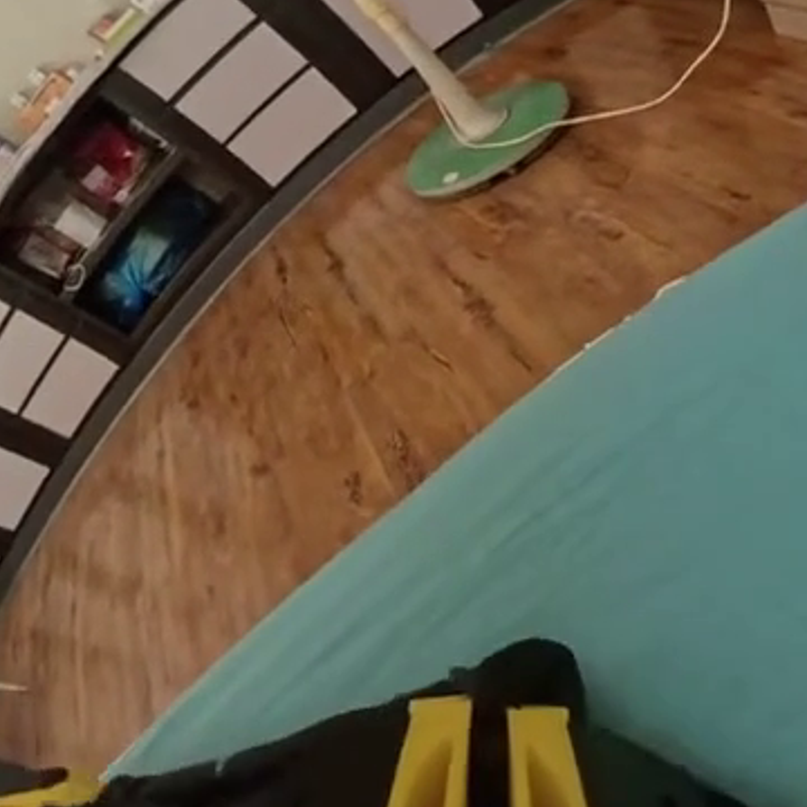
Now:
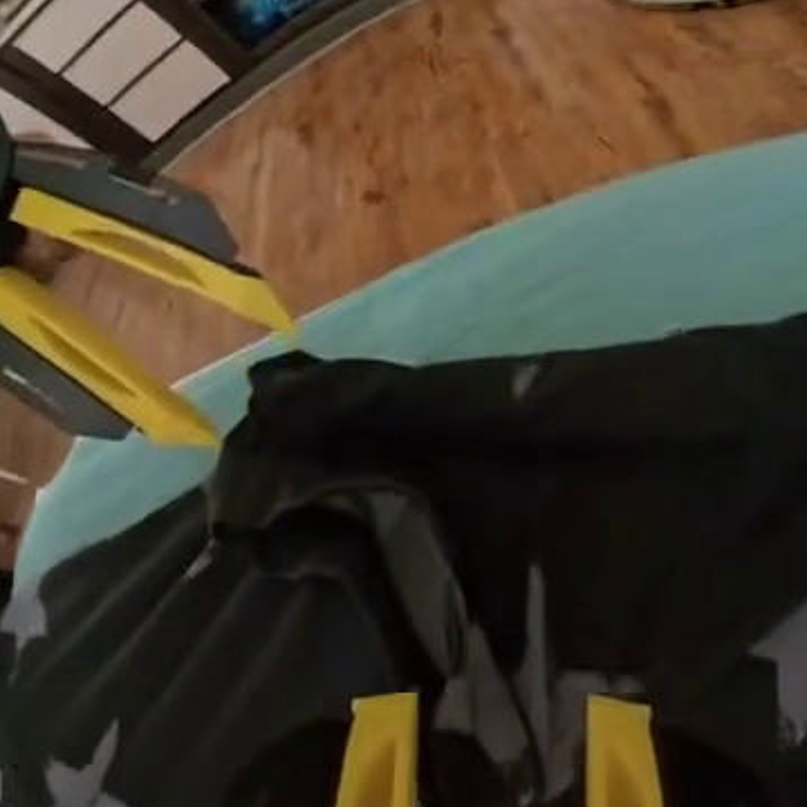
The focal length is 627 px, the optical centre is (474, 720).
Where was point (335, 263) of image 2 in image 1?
[239, 546]
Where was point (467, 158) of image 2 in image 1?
[328, 411]
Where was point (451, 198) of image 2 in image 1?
[322, 456]
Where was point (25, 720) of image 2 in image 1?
out of view
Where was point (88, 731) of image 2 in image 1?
out of view
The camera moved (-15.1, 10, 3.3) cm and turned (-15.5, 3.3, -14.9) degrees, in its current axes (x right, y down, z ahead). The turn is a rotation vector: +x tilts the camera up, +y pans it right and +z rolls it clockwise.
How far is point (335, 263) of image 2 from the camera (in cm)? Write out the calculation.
Match in image 1: (239, 546)
Lens distortion: too large to triangulate
Estimated depth ≈ 116.0 cm
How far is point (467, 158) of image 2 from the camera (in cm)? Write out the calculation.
Match in image 1: (328, 411)
Lens distortion: too large to triangulate
Estimated depth ≈ 102.3 cm
